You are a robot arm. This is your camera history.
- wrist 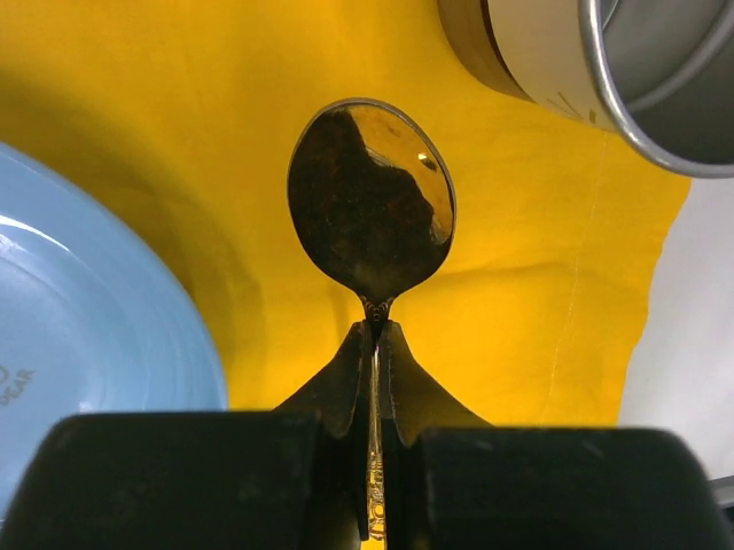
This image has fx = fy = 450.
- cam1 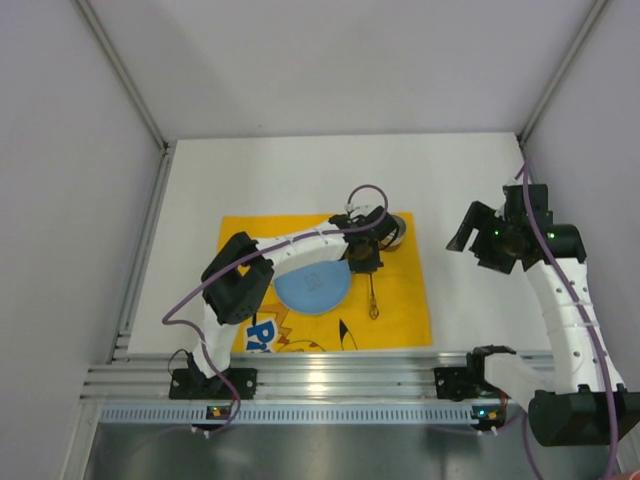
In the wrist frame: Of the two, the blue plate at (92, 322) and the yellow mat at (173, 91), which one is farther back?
blue plate
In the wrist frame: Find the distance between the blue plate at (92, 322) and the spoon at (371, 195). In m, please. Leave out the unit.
0.107
